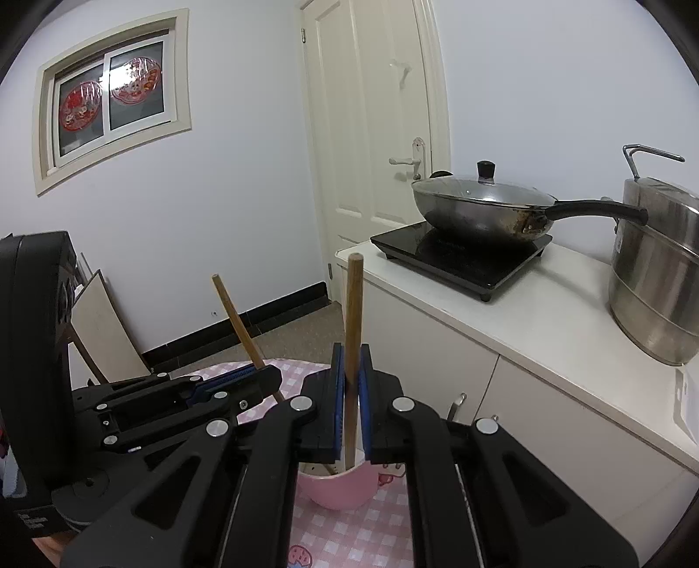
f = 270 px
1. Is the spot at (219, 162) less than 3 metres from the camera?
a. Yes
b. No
a
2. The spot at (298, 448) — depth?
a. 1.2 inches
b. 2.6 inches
b
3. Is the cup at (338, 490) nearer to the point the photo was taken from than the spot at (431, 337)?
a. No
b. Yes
b
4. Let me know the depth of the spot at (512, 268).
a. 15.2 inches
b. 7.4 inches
a
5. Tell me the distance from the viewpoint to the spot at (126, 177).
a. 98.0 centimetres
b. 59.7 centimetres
a
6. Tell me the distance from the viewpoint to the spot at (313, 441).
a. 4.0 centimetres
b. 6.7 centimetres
b
